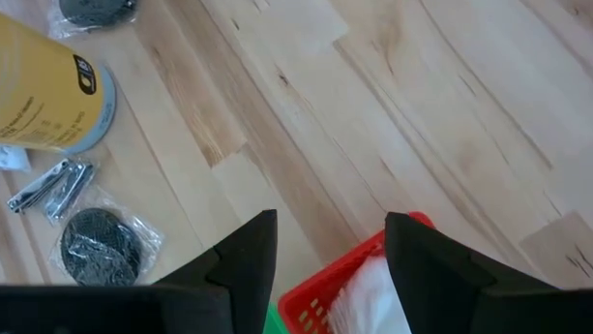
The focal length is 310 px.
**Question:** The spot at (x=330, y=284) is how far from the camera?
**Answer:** Roughly 218 mm.

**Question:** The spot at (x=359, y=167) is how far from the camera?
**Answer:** Roughly 260 mm.

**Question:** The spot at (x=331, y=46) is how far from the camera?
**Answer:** Roughly 278 mm.

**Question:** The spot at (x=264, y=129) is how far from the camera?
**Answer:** Roughly 285 mm.

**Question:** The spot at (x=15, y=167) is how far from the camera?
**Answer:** Roughly 342 mm.

